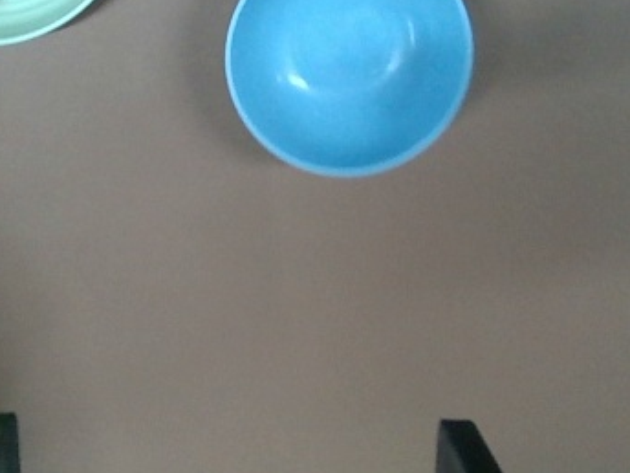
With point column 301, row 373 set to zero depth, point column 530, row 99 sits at -8.7 cm.
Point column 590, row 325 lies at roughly 54.0 cm from the camera.
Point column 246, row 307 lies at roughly 51.8 cm from the camera.
